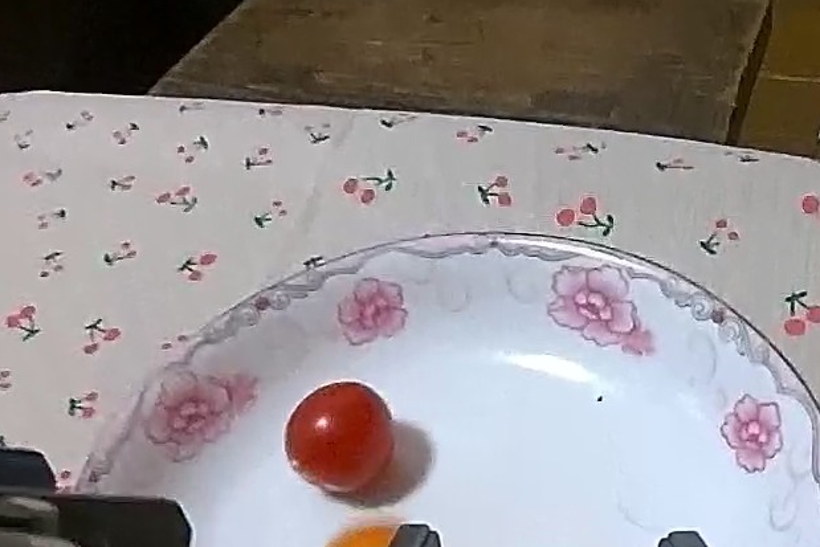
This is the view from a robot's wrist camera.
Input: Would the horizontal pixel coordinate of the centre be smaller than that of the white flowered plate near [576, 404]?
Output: Yes
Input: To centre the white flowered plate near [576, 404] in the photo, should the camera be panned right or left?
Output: Right
